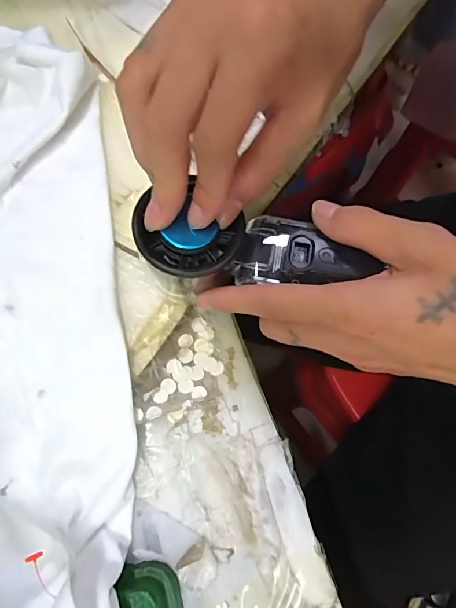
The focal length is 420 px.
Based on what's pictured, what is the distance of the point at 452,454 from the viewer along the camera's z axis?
19.63 inches

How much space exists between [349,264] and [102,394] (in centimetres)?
15.4

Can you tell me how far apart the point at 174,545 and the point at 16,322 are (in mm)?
159

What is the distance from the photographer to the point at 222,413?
0.25 m

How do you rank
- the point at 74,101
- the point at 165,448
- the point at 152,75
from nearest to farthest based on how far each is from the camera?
the point at 152,75
the point at 165,448
the point at 74,101

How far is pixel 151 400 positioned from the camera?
244mm

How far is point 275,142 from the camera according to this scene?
7.68 inches

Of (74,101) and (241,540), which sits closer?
(241,540)

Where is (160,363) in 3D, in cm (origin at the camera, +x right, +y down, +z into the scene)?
(-4.2, 3.7, 25.4)

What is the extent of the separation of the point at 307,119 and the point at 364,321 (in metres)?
0.10

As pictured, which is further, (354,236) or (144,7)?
(144,7)

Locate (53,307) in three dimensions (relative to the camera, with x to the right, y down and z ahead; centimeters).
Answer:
(-10.7, 0.3, 25.2)

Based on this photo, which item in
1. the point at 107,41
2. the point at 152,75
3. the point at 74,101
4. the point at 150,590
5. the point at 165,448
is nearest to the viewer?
the point at 152,75

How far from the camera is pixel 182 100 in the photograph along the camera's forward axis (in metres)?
0.17

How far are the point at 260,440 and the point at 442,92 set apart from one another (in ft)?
2.15

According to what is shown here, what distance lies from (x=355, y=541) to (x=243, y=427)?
1.121 feet

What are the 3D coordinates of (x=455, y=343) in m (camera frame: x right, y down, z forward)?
(0.101, 0.018, 0.188)

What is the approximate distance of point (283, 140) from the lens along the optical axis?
19.5 centimetres

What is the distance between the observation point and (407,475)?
509 millimetres

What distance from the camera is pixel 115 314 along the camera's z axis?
9.98 inches

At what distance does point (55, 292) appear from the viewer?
0.838 ft

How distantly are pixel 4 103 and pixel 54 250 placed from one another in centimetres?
12.1
